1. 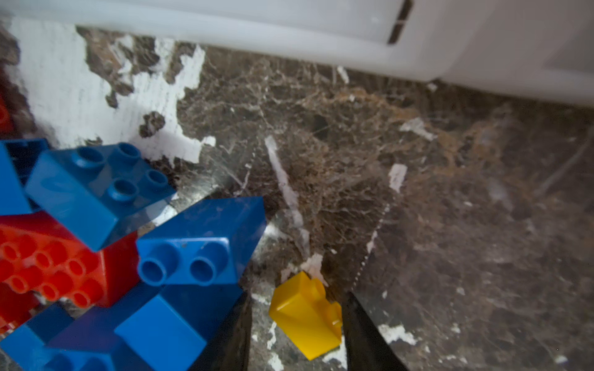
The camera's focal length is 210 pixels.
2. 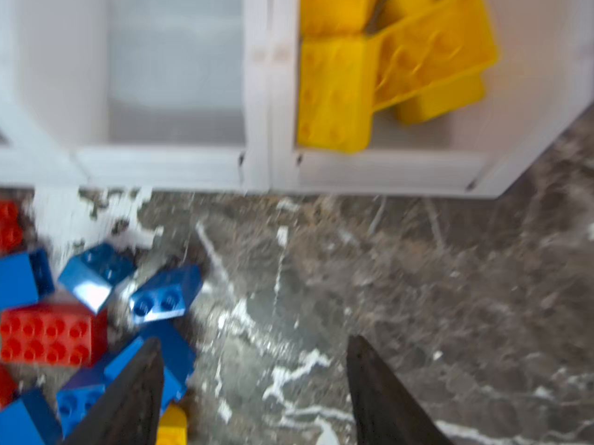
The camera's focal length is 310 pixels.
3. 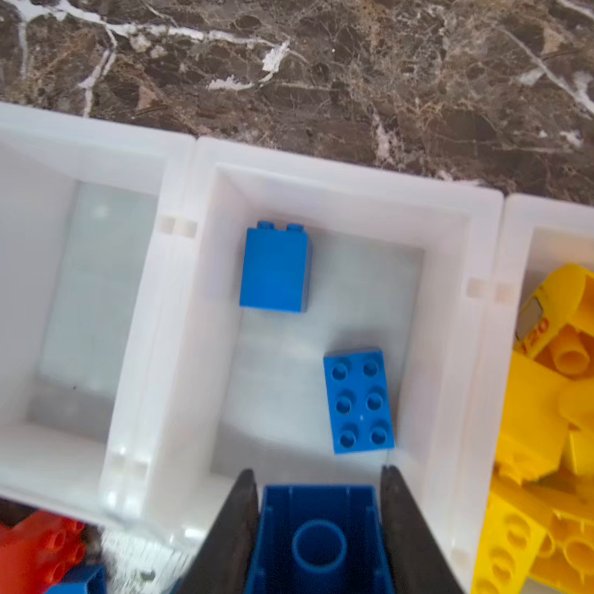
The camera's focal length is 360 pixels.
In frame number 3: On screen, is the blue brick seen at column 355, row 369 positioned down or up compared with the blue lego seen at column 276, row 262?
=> down
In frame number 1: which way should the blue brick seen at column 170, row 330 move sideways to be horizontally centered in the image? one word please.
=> right
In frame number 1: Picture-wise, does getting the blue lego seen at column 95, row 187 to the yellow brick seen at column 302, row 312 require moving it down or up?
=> down
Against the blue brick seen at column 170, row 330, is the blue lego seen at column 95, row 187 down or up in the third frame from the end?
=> up
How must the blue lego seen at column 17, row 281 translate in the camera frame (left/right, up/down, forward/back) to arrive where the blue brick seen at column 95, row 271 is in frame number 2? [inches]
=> right by 2.5 in, up by 0.5 in, back by 0.8 in
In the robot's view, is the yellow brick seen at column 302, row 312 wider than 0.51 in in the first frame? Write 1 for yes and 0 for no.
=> 1
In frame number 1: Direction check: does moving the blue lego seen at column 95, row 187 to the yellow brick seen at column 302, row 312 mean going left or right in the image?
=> right
